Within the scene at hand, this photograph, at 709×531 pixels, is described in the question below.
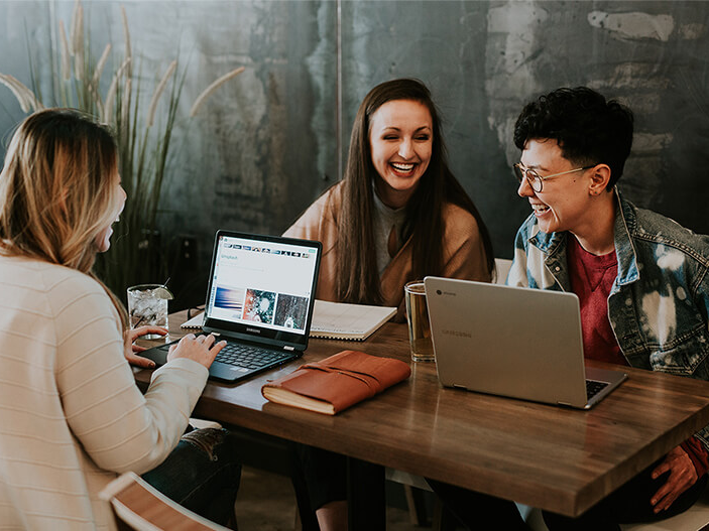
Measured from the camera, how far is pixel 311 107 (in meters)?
3.14

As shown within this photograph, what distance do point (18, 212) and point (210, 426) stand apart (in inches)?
33.4

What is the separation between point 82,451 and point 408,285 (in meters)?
0.75

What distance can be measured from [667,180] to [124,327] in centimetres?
157

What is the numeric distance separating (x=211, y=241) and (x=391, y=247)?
1.25m

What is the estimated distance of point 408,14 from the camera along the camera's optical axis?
112 inches

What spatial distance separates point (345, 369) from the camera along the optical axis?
1642 millimetres

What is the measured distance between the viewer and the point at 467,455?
1321 mm

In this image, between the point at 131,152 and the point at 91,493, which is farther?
the point at 131,152

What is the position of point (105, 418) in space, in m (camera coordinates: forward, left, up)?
(1.39, 0.41, -0.25)

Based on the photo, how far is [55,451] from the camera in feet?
4.52

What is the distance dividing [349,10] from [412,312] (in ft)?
5.06

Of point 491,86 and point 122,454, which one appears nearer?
point 122,454

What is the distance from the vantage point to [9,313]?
138 cm

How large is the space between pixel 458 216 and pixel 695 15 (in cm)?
84

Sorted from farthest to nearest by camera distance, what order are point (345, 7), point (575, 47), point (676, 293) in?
point (345, 7)
point (575, 47)
point (676, 293)

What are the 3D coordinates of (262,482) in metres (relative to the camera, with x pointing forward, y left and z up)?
(3.18, 0.34, -0.81)

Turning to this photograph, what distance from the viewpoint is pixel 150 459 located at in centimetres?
145

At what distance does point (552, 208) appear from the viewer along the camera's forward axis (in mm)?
1985

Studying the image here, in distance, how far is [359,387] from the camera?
156 cm

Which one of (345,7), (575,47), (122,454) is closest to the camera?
(122,454)

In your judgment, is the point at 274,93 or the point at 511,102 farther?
the point at 274,93

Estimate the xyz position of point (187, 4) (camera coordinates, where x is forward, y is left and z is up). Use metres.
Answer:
(3.36, 0.66, 1.03)
